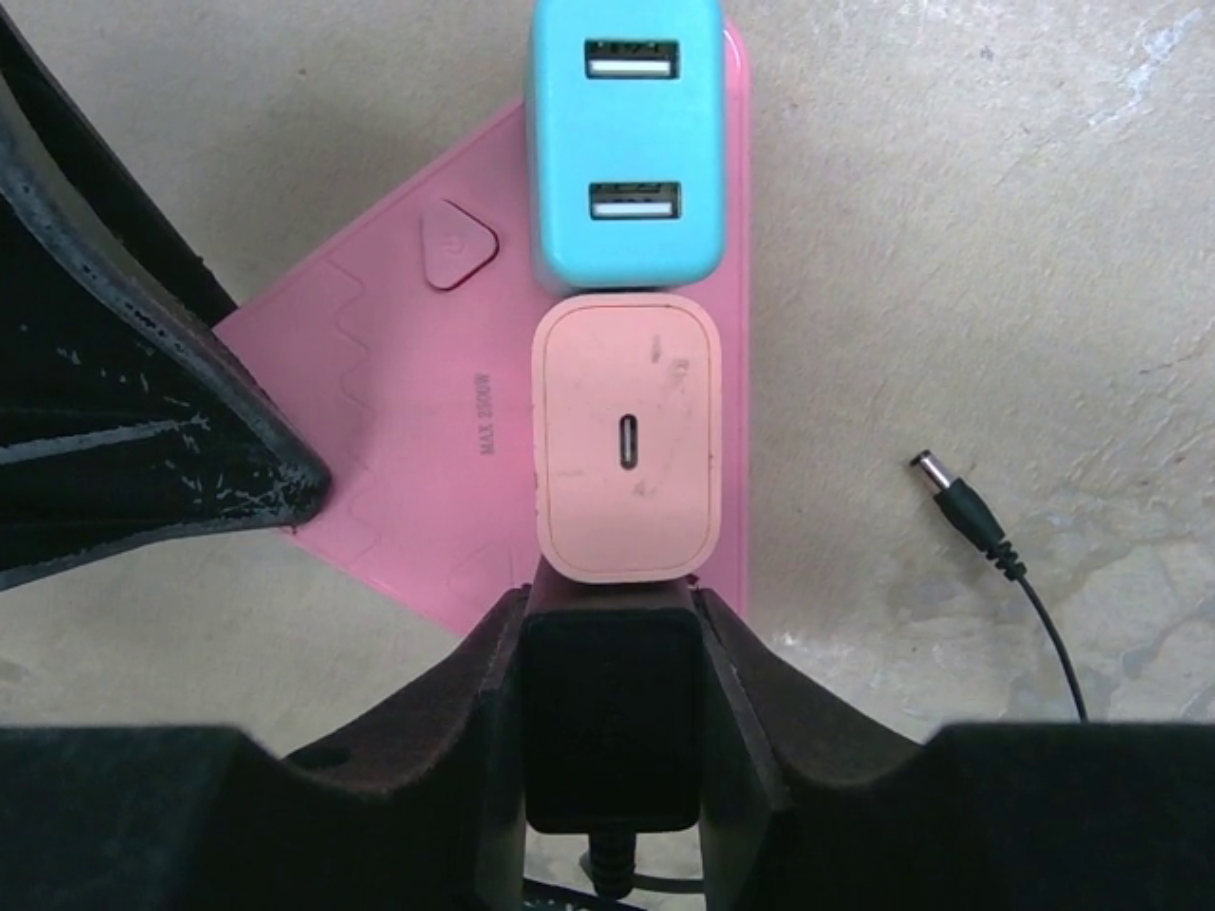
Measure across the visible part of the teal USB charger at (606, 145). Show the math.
True size ≈ 2.6 cm
Opposite edges: (530, 145), (724, 145)
Size in pixels = 724 - 530 = 194 px
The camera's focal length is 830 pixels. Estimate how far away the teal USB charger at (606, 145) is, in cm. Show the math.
Depth = focal length * true size / size in pixels = 830 * 2.6 / 194 = 11.1 cm
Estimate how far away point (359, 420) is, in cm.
15.5
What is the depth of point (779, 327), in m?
0.190
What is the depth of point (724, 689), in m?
0.099
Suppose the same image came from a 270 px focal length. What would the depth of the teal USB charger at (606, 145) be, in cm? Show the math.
Depth = focal length * true size / size in pixels = 270 * 2.6 / 194 = 3.6 cm
